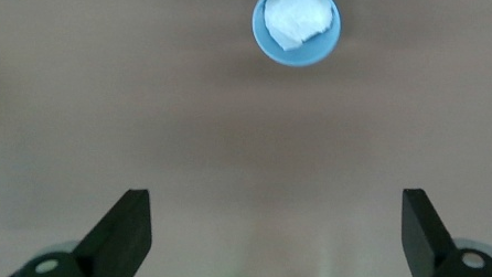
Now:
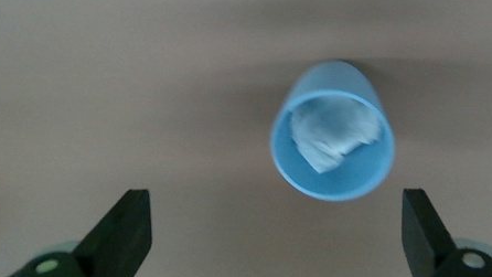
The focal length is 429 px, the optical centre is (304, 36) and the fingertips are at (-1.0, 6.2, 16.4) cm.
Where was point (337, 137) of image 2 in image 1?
[299, 28]
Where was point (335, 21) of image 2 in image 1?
out of view
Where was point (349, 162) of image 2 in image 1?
[306, 45]
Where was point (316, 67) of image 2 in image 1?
out of view
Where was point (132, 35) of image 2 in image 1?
out of view
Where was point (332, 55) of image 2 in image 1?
out of view
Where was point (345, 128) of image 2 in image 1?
[306, 21]
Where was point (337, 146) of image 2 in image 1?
[299, 34]
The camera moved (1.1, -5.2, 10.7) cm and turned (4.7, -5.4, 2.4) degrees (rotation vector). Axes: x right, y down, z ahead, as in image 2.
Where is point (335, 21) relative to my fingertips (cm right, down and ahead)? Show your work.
In image 1: out of view, so can't triangulate
Depth ≈ 36.2 cm
Right of the camera = (x - centre x) · depth / focal length = (335 - 304) · 36.2 / 429 = 2.6 cm
Down from the camera = (y - centre y) · depth / focal length = (21 - 36) · 36.2 / 429 = -1.3 cm
From the fingertips = (right, down, depth) - fingertips = (2.6, -1.3, 36.2) - (-1.0, 6.2, 16.4) = (3.6, -7.5, 19.8) cm
Between the fingers? no
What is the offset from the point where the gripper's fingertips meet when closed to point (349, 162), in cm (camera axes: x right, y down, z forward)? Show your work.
In image 1: (306, 45)
Lens distortion: small
Without the rotation = (306, 45) rotated by (-4.7, 5.4, -2.4) degrees = (348, 80)
Parallax in y = 80 - 162 = -82 px
Pixels from centre = 80 - 36 = 44 px
Depth = (focal length · move down - pixels from centre · move ahead) / parallax = (429 · (-5.2) - 44 · 10.7) / (-82) = (-2230.8 - 470.8) / (-82) = -2701.6 / (-82) = 32.9 cm
Right of the camera = (x - centre x) · depth / focal length = (349 - 304) · 32.9 / 429 = 3.5 cm
Down from the camera = (y - centre y) · depth / focal length = (162 - 36) · 32.9 / 429 = 9.7 cm
From the fingertips = (right, down, depth) - fingertips = (3.5, 9.7, 32.9) - (-1.0, 6.2, 16.4) = (4.5, 3.5, 16.5) cm
Between the fingers? no
